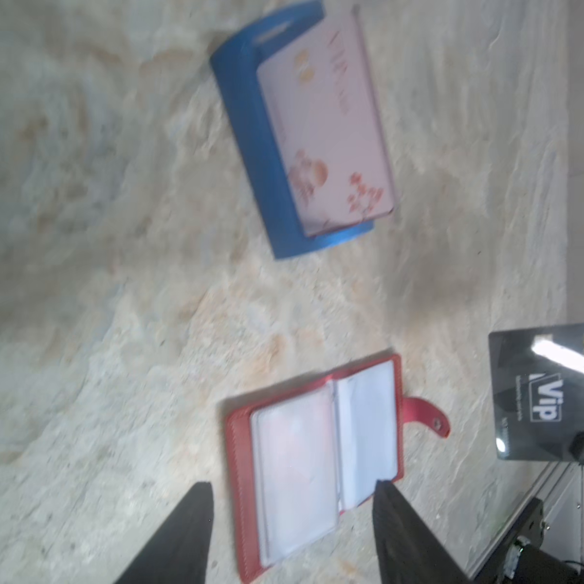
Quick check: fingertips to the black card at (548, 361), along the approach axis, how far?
4.1in.
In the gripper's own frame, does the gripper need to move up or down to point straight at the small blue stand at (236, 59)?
Up.
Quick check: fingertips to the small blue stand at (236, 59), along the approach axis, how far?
5.4in.
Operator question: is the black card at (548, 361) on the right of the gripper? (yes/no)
Yes.
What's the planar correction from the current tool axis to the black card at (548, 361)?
6.3in to the right, then 1.2in down.
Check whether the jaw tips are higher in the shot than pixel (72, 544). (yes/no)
Yes.
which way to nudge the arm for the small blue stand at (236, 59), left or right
Left.
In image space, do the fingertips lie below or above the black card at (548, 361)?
Below.
